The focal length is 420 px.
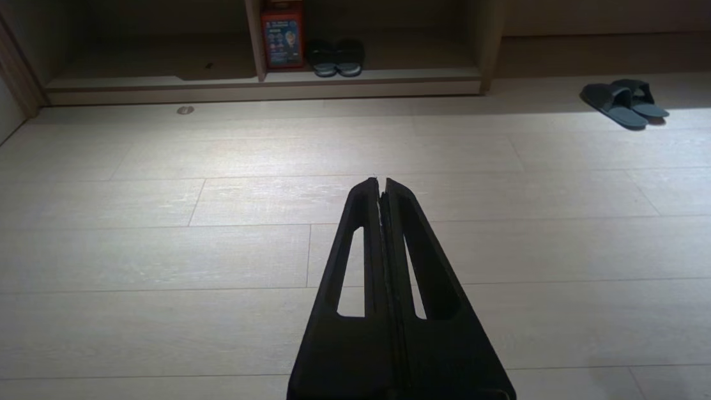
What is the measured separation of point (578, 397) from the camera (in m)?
0.73

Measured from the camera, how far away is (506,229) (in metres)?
1.04

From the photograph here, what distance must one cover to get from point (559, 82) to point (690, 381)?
3.852 ft

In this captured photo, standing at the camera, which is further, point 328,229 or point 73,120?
point 73,120

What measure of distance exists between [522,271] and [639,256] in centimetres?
28.6

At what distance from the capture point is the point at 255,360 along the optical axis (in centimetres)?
78.3

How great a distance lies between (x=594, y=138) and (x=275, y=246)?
1.05 m

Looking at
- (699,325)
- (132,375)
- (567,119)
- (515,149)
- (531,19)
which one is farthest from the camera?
(531,19)

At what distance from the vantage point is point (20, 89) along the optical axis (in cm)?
139.1

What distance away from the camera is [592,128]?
1378mm

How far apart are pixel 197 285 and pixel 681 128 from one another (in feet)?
5.10

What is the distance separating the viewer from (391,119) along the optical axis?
4.687 feet

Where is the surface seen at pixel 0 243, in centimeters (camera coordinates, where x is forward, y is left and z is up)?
(101.3, 90.0, -10.9)

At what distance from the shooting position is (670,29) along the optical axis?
6.305 feet

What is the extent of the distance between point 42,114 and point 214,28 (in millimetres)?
773

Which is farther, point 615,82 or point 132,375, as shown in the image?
point 615,82

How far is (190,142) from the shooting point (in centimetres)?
132.9

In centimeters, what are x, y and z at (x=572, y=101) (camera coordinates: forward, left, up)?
(150.9, -77.7, 35.4)

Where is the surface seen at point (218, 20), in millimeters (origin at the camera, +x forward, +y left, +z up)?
(1806, 598, 786)

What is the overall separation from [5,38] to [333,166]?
1.16 m

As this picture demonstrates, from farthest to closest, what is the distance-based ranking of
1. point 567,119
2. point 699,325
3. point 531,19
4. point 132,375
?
point 531,19 → point 567,119 → point 699,325 → point 132,375

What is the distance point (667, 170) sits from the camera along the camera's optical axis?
121.2cm

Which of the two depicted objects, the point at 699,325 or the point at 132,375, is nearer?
the point at 132,375
